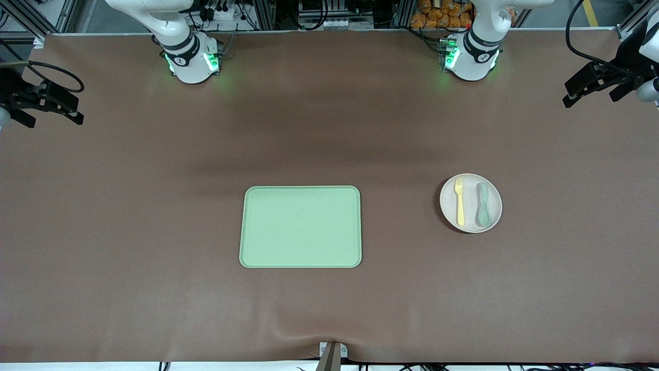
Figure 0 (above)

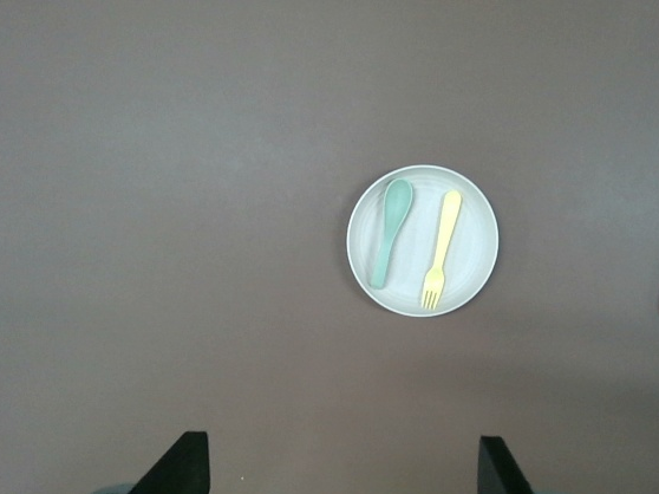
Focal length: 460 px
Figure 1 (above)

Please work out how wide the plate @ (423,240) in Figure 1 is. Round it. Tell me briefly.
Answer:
Just about 8 inches.
